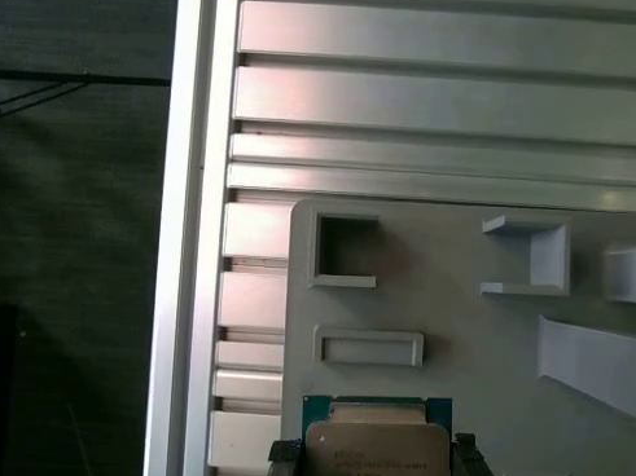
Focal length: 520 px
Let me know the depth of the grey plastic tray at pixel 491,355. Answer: 27.8 cm
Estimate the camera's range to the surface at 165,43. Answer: 121.1 cm
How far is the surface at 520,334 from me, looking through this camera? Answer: 27.8 cm
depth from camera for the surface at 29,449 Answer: 114.7 cm
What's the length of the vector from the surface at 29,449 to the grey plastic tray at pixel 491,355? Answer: 120.9 cm
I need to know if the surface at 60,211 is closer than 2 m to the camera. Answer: Yes
